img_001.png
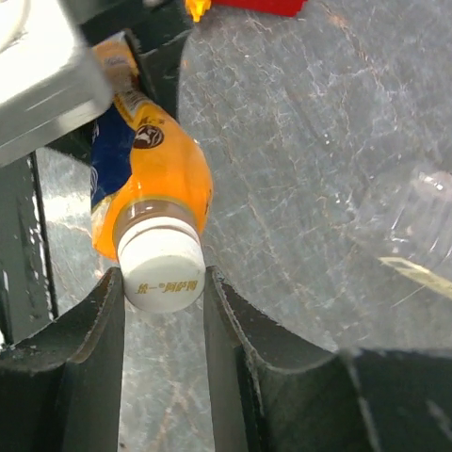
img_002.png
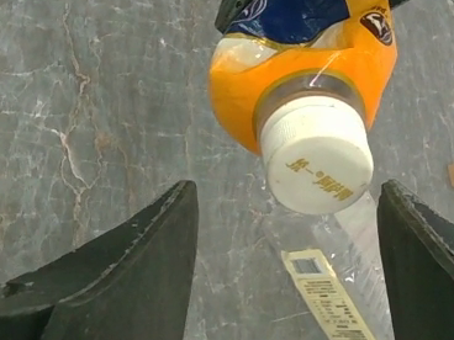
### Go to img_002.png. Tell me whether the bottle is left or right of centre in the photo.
Right

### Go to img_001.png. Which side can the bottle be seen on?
Left

